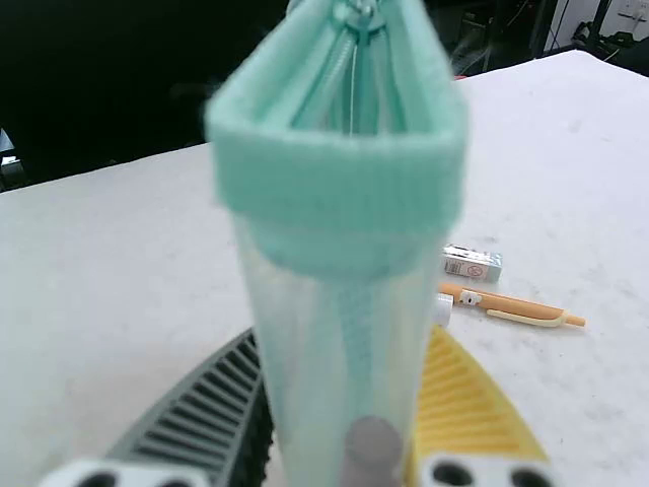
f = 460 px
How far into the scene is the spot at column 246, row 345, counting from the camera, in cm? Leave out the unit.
11.4

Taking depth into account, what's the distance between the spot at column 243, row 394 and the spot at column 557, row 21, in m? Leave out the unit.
2.227

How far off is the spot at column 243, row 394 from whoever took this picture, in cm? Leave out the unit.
9.7

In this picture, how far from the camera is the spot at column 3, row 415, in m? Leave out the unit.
0.254

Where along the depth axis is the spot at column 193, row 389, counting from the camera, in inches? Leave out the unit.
3.8

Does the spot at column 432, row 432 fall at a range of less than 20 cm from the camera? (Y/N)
Y

